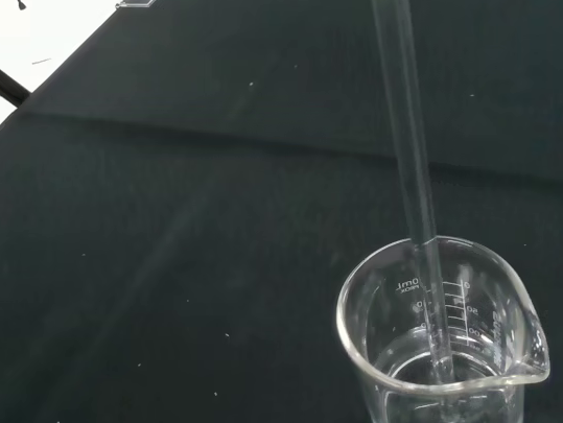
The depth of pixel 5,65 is 2322 mm.
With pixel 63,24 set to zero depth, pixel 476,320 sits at -2166 mm.
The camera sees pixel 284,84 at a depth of 518 mm.
